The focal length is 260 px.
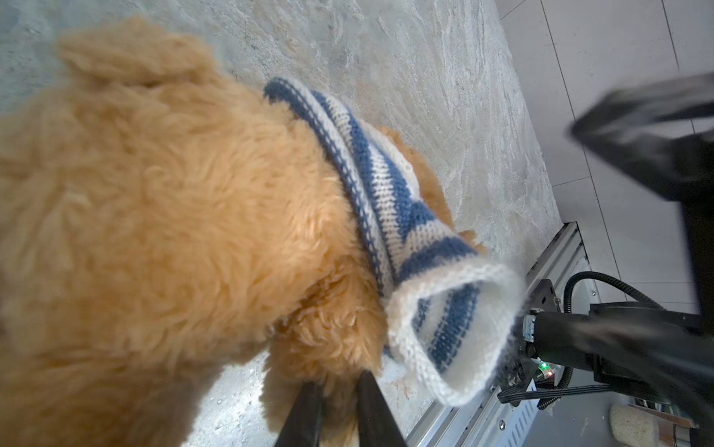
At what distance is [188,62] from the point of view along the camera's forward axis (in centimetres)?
6.9

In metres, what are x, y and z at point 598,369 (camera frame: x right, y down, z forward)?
(0.270, 0.153, 0.304)

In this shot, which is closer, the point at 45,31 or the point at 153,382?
the point at 153,382

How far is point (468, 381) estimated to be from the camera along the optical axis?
0.09 meters

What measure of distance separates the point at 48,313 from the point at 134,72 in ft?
0.18

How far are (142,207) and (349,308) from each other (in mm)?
63

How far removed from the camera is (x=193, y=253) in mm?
61

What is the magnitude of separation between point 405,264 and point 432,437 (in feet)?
0.82

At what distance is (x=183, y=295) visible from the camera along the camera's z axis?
60mm

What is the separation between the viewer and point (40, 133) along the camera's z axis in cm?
5.2

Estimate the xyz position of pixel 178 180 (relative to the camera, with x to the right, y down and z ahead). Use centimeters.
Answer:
(-4.3, -1.0, 6.0)

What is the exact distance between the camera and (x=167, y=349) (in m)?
0.06

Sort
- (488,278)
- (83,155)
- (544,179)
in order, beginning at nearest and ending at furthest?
1. (83,155)
2. (488,278)
3. (544,179)

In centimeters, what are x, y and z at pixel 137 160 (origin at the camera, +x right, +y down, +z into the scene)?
(-5.1, -1.3, 5.7)

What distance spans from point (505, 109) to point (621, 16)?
0.698 feet

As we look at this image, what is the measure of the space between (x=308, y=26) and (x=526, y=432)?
510 mm

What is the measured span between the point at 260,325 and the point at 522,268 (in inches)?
17.77

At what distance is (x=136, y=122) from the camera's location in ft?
0.19

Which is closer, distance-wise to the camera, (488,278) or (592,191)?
(488,278)

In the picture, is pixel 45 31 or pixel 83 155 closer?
pixel 83 155

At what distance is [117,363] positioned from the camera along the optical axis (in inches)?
2.09

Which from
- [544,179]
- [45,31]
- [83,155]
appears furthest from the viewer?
[544,179]

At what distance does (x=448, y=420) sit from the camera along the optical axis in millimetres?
269
